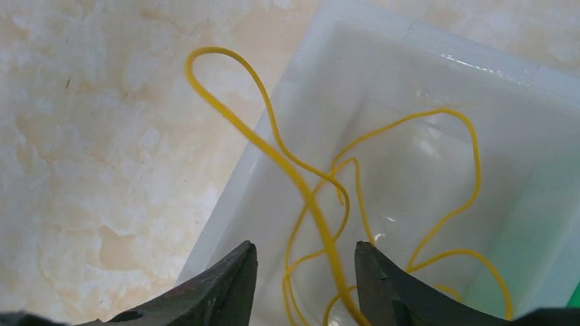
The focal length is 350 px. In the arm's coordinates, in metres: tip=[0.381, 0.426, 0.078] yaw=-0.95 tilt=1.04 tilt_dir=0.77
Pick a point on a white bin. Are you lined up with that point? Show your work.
White bin: pixel (380, 69)
Where the gripper would land if lowered straight down: (332, 249)
Offset right in the image ≈ 0.033 m
Offset up in the image ≈ 0.075 m
Image right, in the arm's axes = (cos(yaw), sin(yaw)) = (cos(-0.95), sin(-0.95)) = (0.582, -0.813)
Image up, in the arm's axes = (-sin(yaw), cos(yaw)) = (0.813, 0.582)
Move = offset right × image right + offset up × image up = 0.033 × (0.582, -0.813) + 0.075 × (0.813, 0.582) = (0.080, 0.017) m
Goal = tip + move = (0.381, 0.426) + (0.080, 0.017) = (0.461, 0.443) m
Length of the move = √(0.080² + 0.017²) = 0.082 m
Lined up (within 0.02 m)? 0.082 ≥ 0.02, so no
